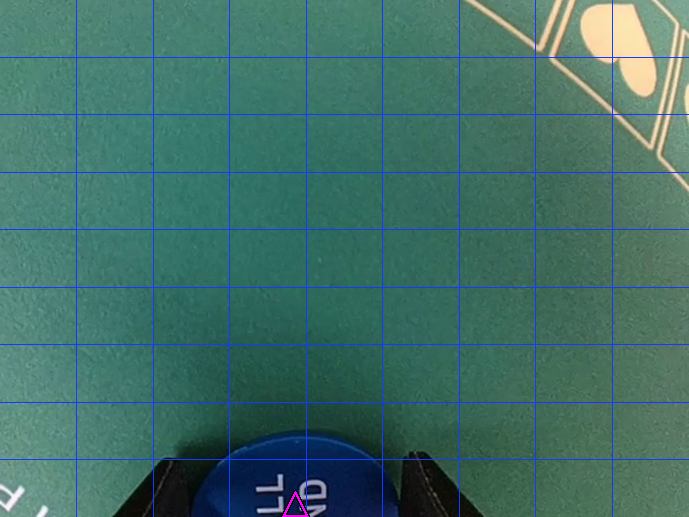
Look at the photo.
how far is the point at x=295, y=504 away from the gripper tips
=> 5 mm
